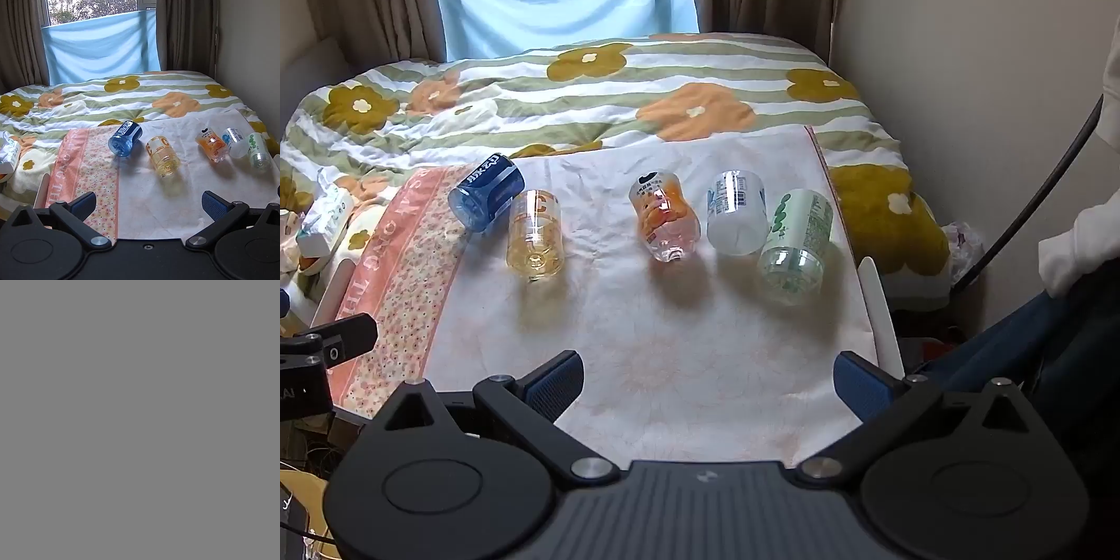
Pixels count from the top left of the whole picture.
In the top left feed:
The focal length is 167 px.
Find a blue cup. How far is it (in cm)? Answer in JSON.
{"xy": [125, 138], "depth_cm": 40.7}
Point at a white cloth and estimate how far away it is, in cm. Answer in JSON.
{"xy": [152, 201], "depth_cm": 35.0}
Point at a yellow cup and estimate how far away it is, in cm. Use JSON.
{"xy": [162, 156], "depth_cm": 36.5}
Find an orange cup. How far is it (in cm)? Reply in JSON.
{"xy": [212, 144], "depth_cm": 38.9}
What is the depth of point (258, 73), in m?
0.853
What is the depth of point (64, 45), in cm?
118.8
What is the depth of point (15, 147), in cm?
64.2
